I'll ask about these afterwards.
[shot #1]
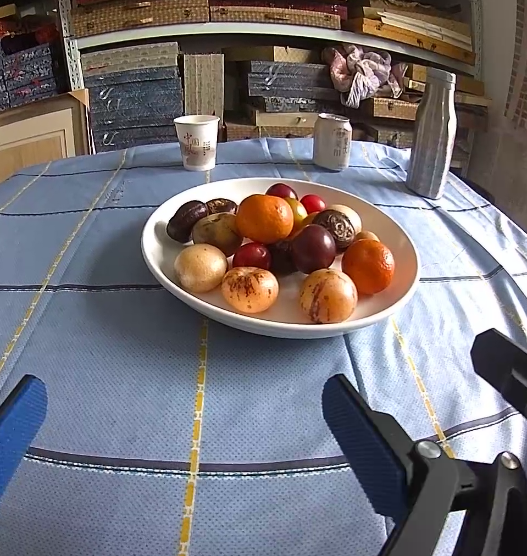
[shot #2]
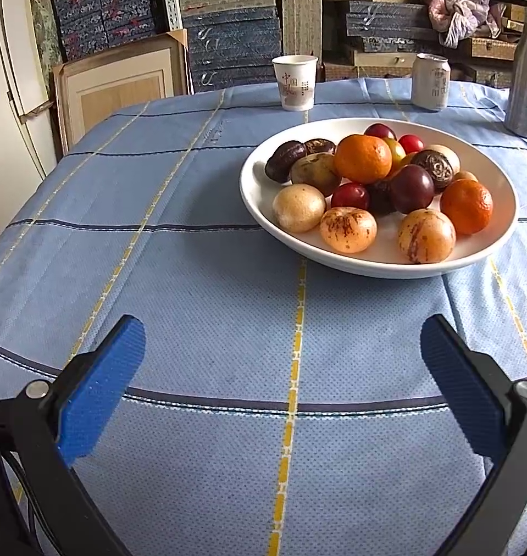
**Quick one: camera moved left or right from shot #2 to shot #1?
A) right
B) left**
A

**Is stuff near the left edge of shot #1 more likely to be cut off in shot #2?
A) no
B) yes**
A

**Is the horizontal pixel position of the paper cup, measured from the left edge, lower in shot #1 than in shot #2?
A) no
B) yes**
B

